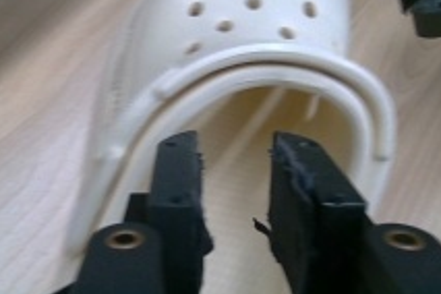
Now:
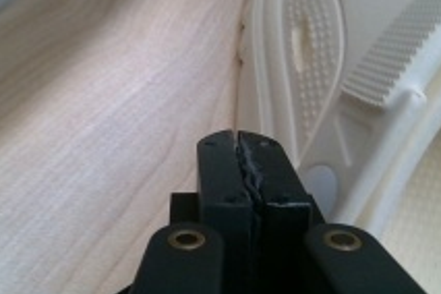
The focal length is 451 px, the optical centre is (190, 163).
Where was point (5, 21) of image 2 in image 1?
out of view
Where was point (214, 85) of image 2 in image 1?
[71, 128]
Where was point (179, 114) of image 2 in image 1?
[39, 152]
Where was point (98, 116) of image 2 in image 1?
out of view
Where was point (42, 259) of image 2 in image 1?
out of view
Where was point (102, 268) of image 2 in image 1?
out of view
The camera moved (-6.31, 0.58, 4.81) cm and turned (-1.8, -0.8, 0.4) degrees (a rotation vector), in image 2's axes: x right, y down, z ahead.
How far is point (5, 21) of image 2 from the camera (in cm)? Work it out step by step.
Same point in image 1: out of view, so can't triangulate
Depth: about 15.9 cm
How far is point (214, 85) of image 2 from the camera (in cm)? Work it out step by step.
Same point in image 1: (71, 128)
Lens distortion: small
Corrected for the turn = (71, 128) rotated by (1.8, 0.8, -0.4) degrees = (77, 115)
Disparity in x = 77 - 214 = -137 px
Pixels from centre = 77 - 190 = -113 px
Depth = (focal length * move right - pixels from centre * move ahead) / disparity = (451 * (-6.31) - (-113) * 4.81) / (-137) = (-2845.81 - (-543.53)) / (-137) = -2302.28 / (-137) = 16.8 cm
